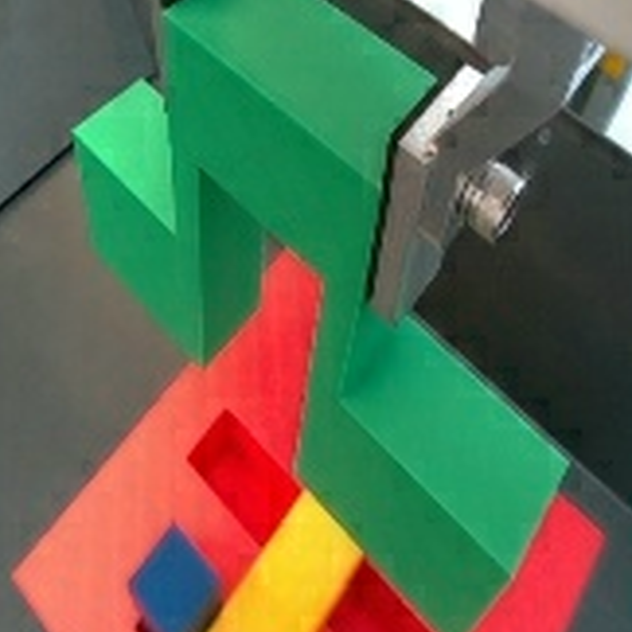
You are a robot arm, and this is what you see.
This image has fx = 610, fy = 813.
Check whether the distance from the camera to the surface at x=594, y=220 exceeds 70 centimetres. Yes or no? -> no
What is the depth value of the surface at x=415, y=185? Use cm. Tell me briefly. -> The surface at x=415, y=185 sits about 10.8 centimetres away.
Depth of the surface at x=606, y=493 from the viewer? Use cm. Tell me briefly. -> Maybe 42.5 centimetres.
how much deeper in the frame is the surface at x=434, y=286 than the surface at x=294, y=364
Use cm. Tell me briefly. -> Close to 7.7 centimetres.
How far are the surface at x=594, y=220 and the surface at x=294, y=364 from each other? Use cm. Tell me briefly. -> Just about 18.7 centimetres.
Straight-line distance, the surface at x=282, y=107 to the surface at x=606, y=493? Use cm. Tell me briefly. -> Straight line: 38.0 centimetres.
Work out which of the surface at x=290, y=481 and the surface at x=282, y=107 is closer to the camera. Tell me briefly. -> Closer: the surface at x=282, y=107
